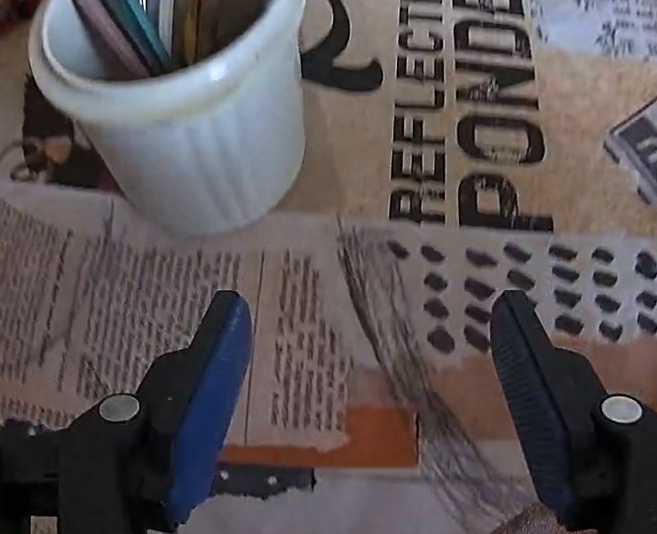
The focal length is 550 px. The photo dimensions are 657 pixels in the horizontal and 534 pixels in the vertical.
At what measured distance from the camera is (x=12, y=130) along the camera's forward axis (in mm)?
239

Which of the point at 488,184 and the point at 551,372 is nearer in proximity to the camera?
the point at 551,372

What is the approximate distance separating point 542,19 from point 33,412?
1.018 ft

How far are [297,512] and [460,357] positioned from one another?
0.082m

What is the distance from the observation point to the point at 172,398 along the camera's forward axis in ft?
0.290

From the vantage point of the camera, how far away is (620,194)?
0.713 feet

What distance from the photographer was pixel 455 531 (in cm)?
17.4

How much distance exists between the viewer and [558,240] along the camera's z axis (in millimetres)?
211

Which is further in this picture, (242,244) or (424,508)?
(242,244)

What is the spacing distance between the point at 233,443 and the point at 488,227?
13.0cm

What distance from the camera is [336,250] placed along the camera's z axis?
214mm

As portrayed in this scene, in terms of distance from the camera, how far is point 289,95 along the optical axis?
0.588 feet

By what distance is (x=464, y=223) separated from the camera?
0.707ft

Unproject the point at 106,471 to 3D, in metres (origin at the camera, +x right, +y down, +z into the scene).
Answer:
(-0.032, 0.031, 0.071)

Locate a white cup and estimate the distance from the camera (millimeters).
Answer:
(193,137), 150 millimeters

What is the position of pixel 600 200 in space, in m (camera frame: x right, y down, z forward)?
(0.119, -0.026, 0.217)

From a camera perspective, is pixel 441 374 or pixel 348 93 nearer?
pixel 441 374

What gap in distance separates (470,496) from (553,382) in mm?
110
